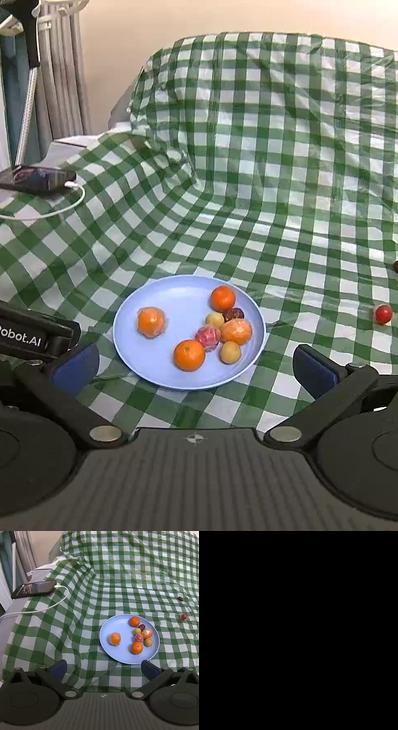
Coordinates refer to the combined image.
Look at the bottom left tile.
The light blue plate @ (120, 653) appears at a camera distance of 13.2 in.
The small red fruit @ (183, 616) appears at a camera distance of 15.8 in.
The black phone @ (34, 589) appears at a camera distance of 11.9 in.
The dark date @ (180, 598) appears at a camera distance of 19.1 in.
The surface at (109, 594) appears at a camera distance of 21.1 in.
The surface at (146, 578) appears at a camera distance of 22.3 in.
